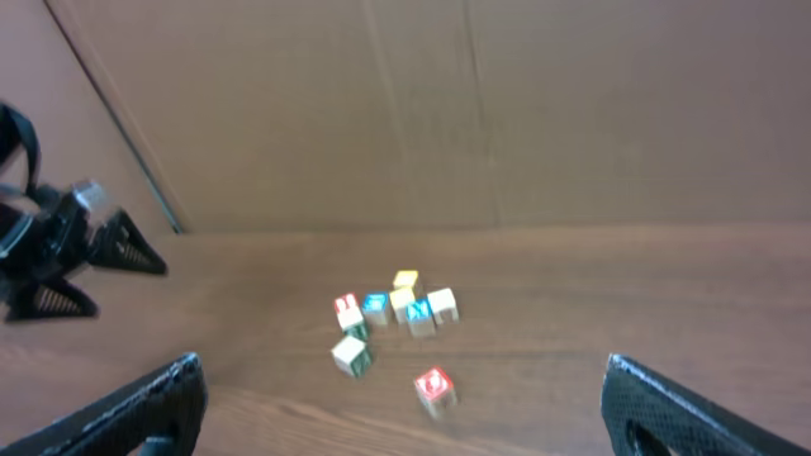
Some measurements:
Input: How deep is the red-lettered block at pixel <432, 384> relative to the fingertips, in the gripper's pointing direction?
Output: 239 millimetres.
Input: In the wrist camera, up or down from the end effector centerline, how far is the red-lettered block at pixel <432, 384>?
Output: 247 millimetres down.
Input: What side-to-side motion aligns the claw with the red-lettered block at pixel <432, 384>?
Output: 30 millimetres to the right.
